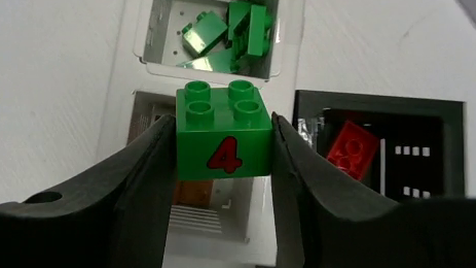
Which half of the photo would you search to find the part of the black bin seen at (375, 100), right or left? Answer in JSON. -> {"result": "right"}
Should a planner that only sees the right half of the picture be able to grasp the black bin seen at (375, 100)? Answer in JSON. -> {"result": "yes"}
